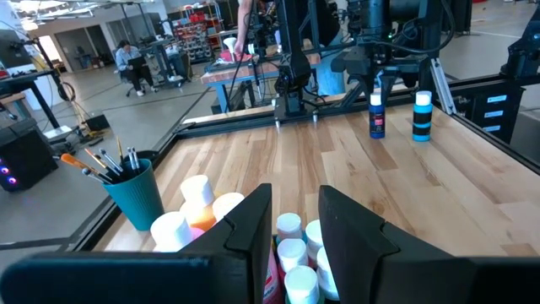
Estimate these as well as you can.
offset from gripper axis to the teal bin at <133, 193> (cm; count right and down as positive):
-23, 15
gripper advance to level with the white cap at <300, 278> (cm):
8
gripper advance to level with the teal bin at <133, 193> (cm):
29
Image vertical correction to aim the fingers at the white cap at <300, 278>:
down
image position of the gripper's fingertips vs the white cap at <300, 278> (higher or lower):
higher
